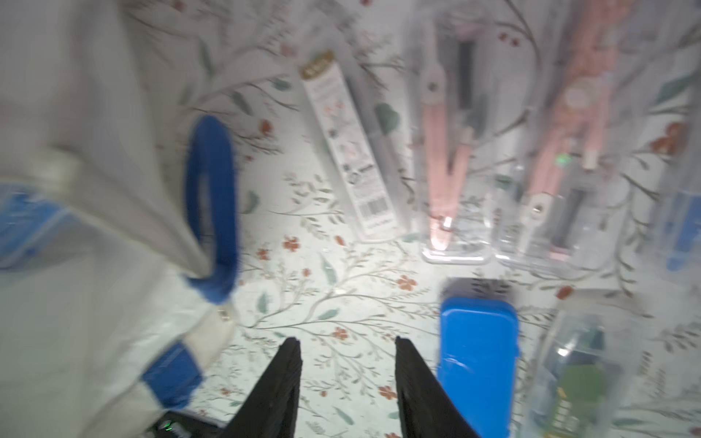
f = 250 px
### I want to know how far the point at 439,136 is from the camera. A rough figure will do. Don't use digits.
One hundred forty-eight millimetres

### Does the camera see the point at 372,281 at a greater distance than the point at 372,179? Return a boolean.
True

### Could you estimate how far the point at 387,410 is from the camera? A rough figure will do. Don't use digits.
Two hundred fifty-three millimetres

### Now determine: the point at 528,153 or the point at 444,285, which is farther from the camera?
The point at 444,285

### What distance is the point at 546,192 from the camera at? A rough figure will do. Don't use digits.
One hundred thirty-seven millimetres

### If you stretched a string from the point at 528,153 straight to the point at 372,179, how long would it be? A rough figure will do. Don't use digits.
Ninety-two millimetres

